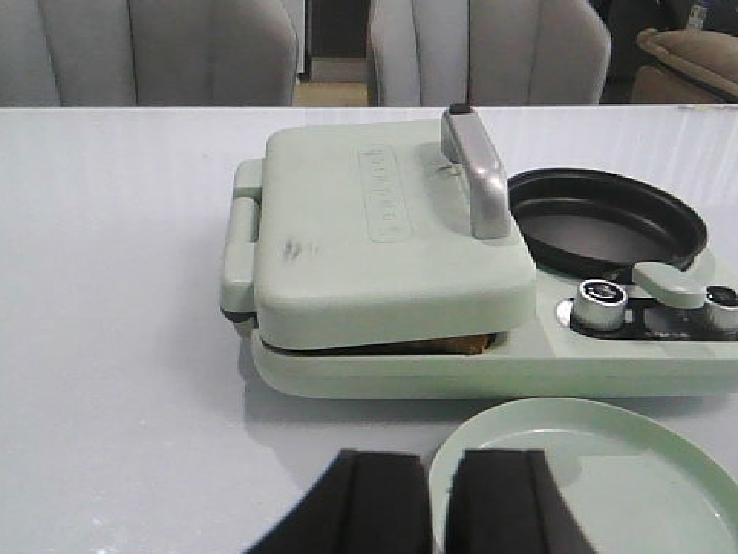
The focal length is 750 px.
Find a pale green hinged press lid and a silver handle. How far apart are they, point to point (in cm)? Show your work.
Pale green hinged press lid: pixel (389, 244), depth ≈ 44.5 cm
Silver handle: pixel (467, 146), depth ≈ 46.6 cm
Difference across the image ≈ 7.9 cm
Depth difference = 46.6 - 44.5 = 2.1 cm
Straight-line distance = √(difference across the image² + depth difference²) = √(7.9² + 2.1²) = 8.2 cm
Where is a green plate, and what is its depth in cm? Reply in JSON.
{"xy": [665, 516], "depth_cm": 42.5}
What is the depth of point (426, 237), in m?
0.45
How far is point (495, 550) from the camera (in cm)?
8.8
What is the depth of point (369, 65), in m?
1.25
